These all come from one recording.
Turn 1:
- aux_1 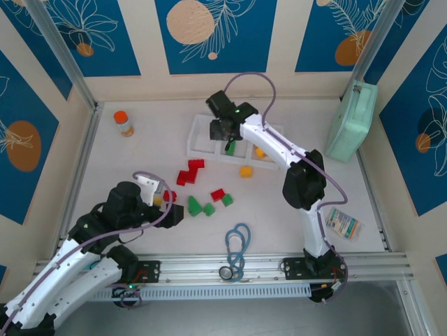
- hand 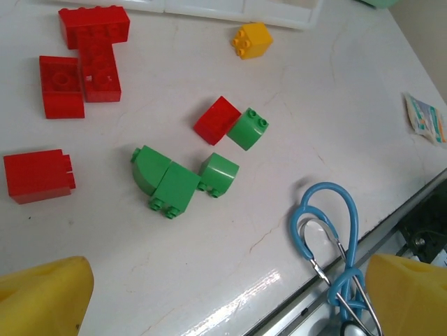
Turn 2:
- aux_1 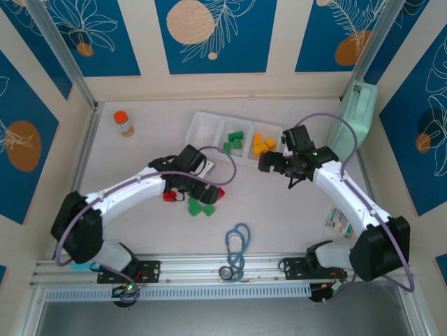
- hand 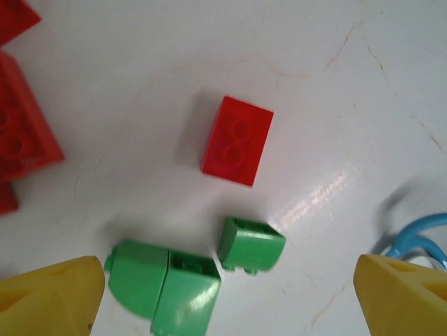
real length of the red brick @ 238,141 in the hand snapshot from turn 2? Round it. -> 2 in
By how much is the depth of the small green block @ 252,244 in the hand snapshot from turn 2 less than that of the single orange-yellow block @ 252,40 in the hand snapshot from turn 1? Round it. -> 8 in
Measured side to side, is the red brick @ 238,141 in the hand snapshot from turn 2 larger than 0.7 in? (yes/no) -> yes
